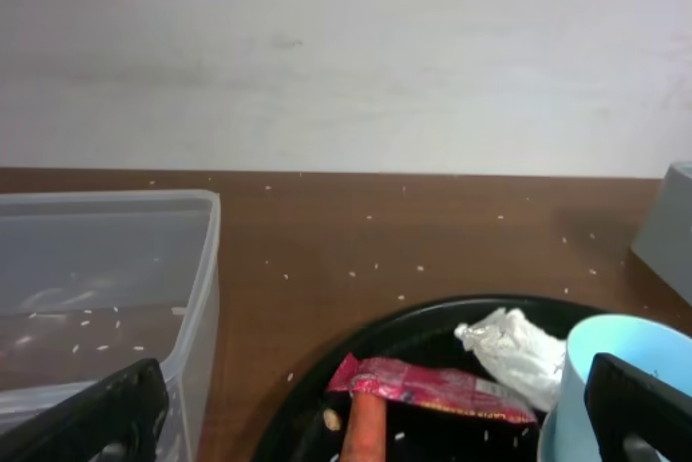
<question>Going left to right through the image, is the light-blue cup the first of the red wrapper and the light-blue cup you would count?
A: no B: yes</question>
<answer>A</answer>
<question>If the image is split into two equal columns numbered 0 and 1 from the left, which holds the light-blue cup, column 1 or column 0?
A: column 0 B: column 1</question>
<answer>B</answer>
